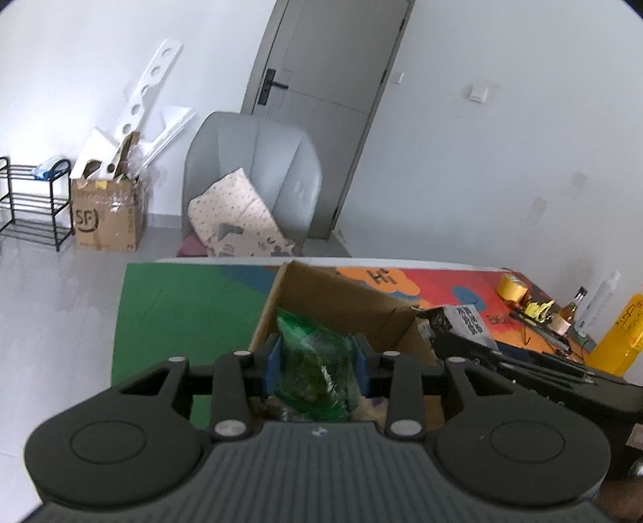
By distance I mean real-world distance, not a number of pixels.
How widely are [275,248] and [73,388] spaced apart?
2.959 feet

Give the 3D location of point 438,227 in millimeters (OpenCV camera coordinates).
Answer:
(589, -208, 1374)

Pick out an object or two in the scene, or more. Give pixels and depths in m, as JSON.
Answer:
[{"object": "spotted cushion", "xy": [237, 217], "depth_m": 0.923}]

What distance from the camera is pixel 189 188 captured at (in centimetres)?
81.9

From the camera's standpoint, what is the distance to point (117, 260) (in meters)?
1.36

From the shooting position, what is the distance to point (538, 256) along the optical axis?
90.2cm

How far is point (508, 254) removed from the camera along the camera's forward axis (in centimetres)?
102.3

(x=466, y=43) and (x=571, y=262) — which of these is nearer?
(x=571, y=262)

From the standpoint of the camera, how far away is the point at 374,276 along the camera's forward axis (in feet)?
1.78

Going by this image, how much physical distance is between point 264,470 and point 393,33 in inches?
88.32

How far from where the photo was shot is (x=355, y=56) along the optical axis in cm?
154.8

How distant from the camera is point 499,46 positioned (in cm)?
91.8

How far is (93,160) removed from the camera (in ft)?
3.91

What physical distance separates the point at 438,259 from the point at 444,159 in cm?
49.9

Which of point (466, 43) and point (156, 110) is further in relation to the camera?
point (156, 110)

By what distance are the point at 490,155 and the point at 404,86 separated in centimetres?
82.0

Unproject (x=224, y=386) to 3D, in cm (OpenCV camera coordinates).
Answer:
(-2.6, 3.3, 7.7)
